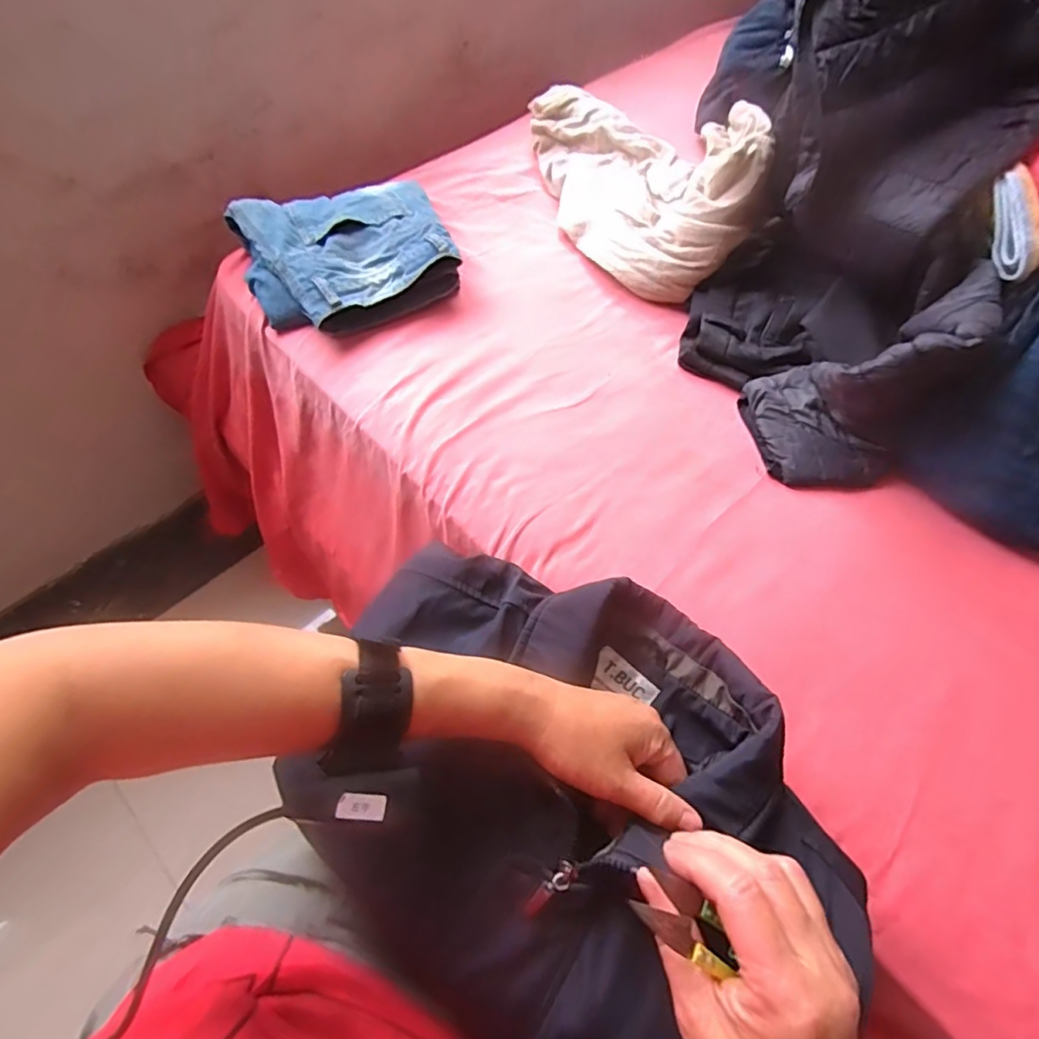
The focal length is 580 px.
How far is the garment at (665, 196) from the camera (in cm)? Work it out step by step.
Endpoints: (532, 152), (772, 152)
Physical size ≈ 32.1 cm
Size in the image = 772 − 532 = 240 px
Distance from the camera = focal length × physical size ÷ size in the image = 580 × 32.1 ÷ 240 = 77.6 cm
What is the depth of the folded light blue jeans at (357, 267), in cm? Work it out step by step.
Endpoints: (245, 278), (459, 254)
Physical size ≈ 27.0 cm
Size in the image = √((459 − 245)² + (278 − 254)²) = 215 px
Distance from the camera = focal length × physical size ÷ size in the image = 580 × 27.0 ÷ 215 = 72.8 cm
